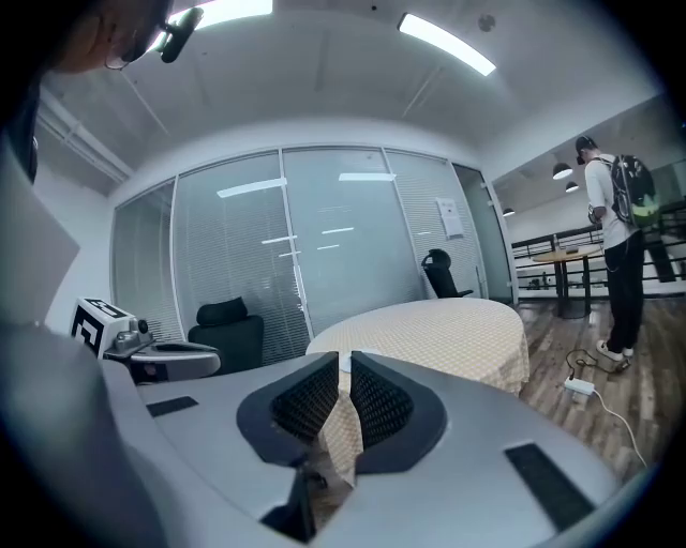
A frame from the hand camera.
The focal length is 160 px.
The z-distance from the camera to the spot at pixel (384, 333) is 71.5 cm.
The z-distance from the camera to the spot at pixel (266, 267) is 119.7 cm.
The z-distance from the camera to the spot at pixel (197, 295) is 105.1 cm.
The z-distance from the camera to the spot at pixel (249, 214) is 119.2 cm.
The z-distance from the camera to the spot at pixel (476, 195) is 197.4 cm.
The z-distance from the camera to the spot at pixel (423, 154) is 165.8 cm.
